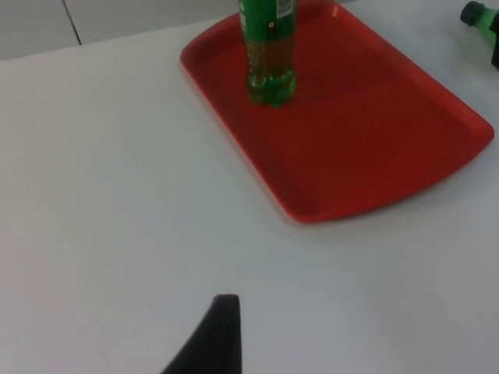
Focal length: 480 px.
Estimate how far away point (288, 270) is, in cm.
44.8
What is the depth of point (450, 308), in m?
0.42
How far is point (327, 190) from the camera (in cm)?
50.3
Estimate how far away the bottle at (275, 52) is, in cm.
54.1
